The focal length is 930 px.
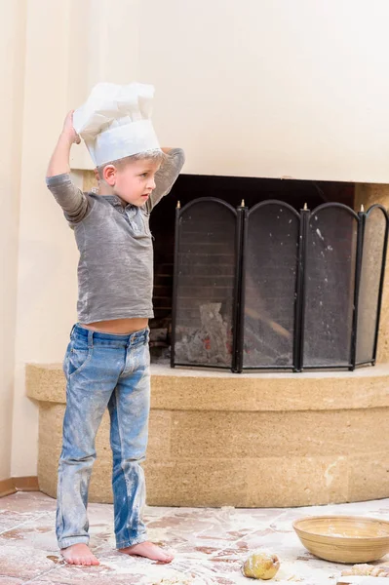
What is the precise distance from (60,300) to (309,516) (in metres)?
1.13

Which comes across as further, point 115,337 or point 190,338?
point 190,338

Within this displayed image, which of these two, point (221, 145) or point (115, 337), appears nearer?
point (115, 337)

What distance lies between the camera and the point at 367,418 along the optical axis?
10.8 ft

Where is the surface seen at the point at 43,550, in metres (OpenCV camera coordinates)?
(-0.42, 0.71, 2.58)

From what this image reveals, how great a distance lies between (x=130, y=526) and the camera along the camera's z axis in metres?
2.53

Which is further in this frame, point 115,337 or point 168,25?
point 168,25

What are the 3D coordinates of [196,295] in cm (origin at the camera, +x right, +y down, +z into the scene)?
(1, 1, 335)

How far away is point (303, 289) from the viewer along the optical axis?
10.9 ft

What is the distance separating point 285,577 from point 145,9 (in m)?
1.94

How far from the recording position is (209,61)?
324 cm

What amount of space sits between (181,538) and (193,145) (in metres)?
1.35

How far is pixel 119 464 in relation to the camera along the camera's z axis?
8.36 ft

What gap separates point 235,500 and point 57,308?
2.96 ft

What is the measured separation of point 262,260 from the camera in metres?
3.32

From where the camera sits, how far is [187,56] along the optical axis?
323 cm

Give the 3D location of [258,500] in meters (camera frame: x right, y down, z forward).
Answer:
(0.22, 0.71, 3.18)

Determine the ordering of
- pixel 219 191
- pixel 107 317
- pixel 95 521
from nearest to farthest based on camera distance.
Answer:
1. pixel 107 317
2. pixel 95 521
3. pixel 219 191

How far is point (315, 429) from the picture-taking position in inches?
127

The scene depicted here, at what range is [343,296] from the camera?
3428mm

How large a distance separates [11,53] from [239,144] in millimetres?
838

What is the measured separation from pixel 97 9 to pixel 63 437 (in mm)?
1508

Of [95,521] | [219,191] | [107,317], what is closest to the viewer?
[107,317]
